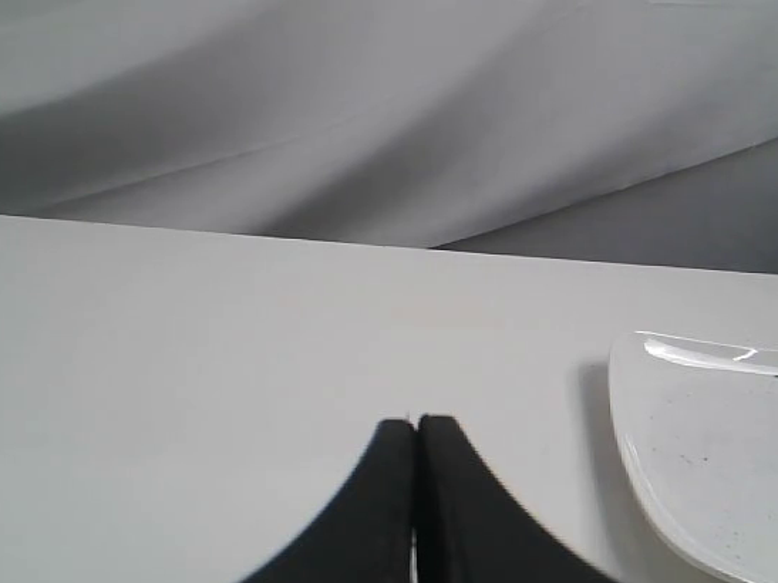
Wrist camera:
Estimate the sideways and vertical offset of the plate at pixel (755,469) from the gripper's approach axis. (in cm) right 19.2 / down 15.2
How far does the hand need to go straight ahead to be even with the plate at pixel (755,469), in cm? 24.1
